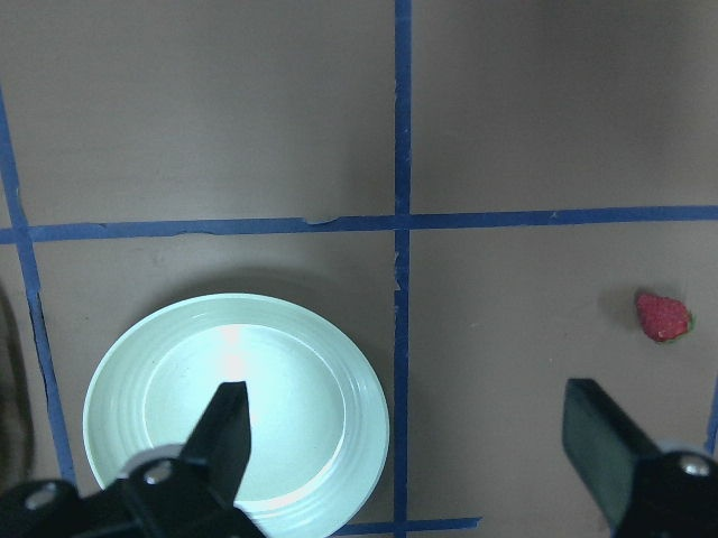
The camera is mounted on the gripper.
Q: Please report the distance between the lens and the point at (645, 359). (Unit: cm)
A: Close to 37.6 centimetres.
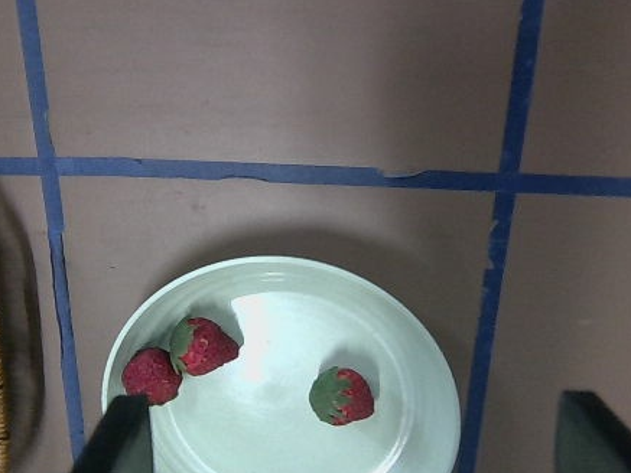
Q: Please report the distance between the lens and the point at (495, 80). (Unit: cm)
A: Close to 32.0 centimetres.
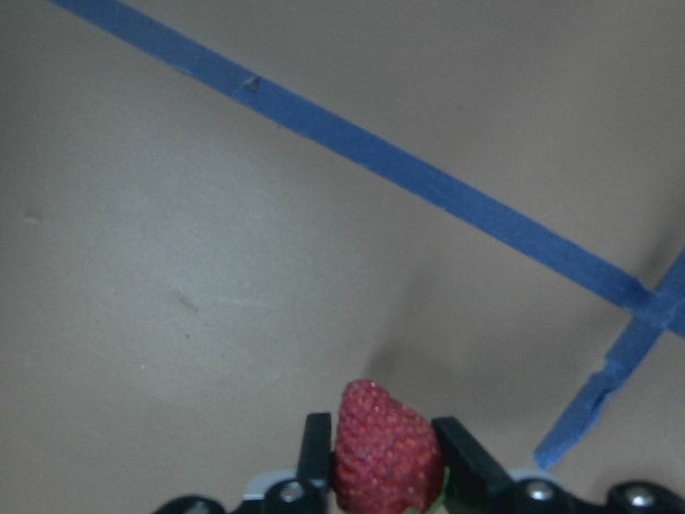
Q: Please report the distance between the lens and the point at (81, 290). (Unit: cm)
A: Close to 18.0 centimetres.
